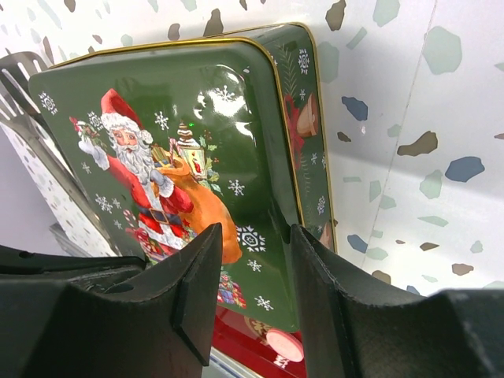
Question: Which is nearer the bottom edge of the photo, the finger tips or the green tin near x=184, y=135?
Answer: the finger tips

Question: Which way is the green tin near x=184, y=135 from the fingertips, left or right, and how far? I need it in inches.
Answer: left: 1.2 in

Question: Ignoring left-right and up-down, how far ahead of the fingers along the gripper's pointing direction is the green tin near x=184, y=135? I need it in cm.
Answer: 2.7 cm

